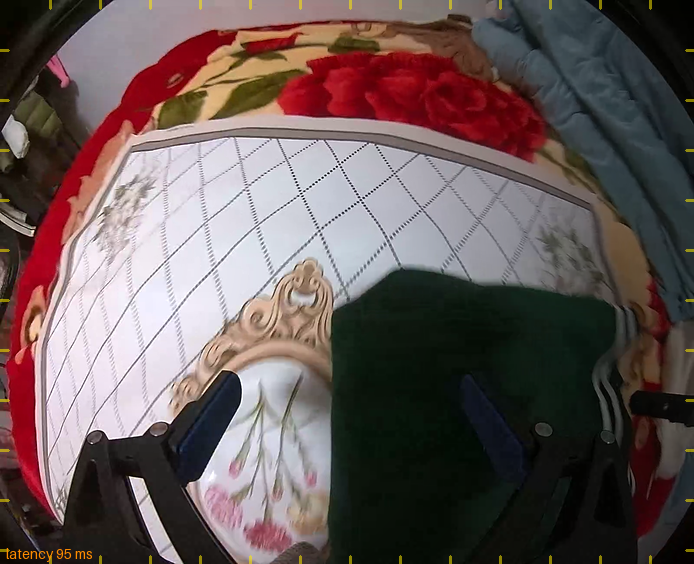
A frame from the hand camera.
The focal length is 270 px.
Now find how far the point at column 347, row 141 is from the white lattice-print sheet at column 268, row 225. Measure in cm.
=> It's about 16.1 cm.
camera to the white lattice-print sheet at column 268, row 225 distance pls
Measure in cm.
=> The camera is 26.8 cm from the white lattice-print sheet at column 268, row 225.
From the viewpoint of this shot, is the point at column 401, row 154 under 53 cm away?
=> yes
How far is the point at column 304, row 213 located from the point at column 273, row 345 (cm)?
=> It comes to 14.2 cm.
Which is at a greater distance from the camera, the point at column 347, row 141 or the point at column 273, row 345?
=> The point at column 347, row 141, by depth.
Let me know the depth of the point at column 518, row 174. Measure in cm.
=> I'd say 31.1 cm.
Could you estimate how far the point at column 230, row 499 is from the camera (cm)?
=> Looks like 18.5 cm.
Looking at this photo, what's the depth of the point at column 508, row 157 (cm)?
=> 31.8 cm.
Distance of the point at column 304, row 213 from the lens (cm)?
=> Somewhere near 27.3 cm.
